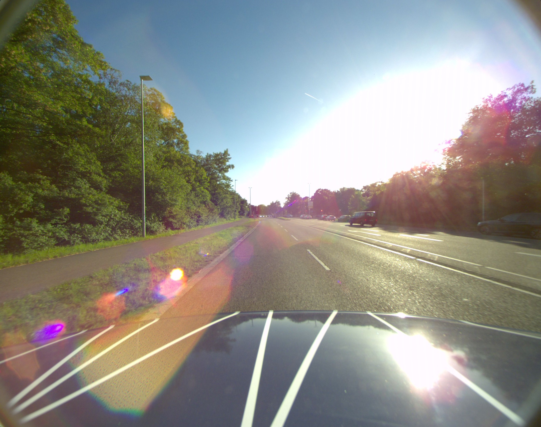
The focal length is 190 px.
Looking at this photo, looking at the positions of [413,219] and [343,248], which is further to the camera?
[413,219]

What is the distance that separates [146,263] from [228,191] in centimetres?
3792

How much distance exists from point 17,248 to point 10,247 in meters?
0.15

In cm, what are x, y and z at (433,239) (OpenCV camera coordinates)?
(1000, 146, 1172)

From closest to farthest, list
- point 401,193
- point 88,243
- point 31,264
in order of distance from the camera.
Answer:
point 31,264, point 88,243, point 401,193

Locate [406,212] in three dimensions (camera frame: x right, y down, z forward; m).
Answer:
(24.69, -0.51, 34.76)

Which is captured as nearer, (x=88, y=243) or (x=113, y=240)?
(x=88, y=243)

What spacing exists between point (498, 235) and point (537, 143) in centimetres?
1484

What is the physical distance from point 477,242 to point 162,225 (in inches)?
822

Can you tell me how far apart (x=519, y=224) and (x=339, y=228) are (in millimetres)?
11887

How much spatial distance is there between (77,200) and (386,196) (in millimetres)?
50615

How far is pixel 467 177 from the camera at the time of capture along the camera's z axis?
24840 mm

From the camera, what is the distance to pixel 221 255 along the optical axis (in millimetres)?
7811

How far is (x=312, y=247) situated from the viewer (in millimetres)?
9258

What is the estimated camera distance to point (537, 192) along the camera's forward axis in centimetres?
1744

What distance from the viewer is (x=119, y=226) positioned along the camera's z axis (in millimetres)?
11011

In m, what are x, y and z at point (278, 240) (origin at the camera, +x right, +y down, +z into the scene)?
(0.40, 1.57, 11.80)

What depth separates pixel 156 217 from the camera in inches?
560

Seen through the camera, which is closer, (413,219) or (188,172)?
(188,172)

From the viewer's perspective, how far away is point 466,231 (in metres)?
18.8

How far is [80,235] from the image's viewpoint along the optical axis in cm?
870

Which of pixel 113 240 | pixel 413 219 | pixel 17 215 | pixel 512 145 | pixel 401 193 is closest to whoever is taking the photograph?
pixel 17 215

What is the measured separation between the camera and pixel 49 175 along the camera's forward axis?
936 cm
